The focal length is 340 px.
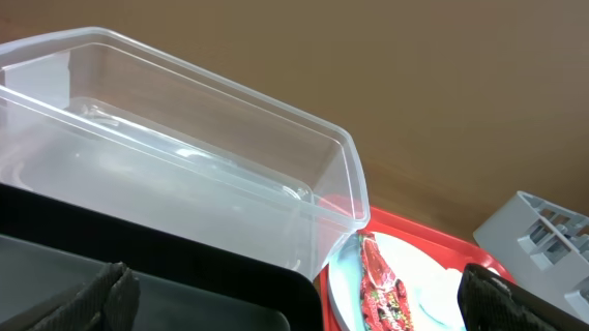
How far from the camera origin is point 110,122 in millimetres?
402

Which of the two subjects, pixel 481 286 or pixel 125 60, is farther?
pixel 125 60

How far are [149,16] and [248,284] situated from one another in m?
0.47

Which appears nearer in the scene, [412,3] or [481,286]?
[481,286]

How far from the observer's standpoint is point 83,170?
26.9 cm

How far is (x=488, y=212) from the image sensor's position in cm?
67.2

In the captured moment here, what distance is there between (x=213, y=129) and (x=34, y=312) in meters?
0.37

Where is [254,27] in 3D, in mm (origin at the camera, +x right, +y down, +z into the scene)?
(-65, -223, 540)

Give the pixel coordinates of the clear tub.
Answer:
(165,151)

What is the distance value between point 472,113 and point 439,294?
0.37 metres

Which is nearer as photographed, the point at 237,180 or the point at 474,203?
the point at 237,180

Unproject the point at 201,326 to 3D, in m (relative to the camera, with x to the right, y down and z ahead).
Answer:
(-0.069, 0.120, 0.251)

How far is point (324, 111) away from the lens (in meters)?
0.61

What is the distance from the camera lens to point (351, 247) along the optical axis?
0.36m

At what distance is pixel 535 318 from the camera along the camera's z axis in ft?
0.21

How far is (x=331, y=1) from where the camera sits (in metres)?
0.52

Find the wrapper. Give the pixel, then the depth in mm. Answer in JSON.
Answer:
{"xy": [381, 290], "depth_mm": 333}

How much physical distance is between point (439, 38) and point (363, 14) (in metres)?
0.13

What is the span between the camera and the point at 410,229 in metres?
0.47
